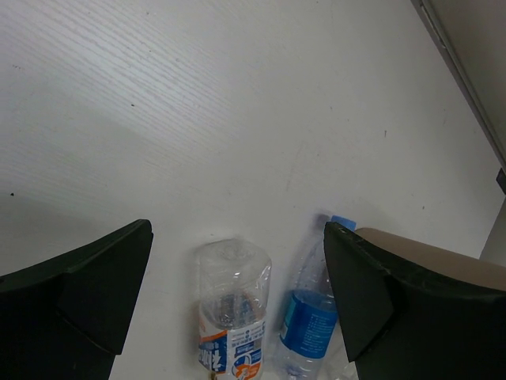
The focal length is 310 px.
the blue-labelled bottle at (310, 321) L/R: Right.
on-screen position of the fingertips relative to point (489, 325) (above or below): Above.
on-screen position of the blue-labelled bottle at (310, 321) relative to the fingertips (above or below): Below.
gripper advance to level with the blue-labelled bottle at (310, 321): 4 cm.
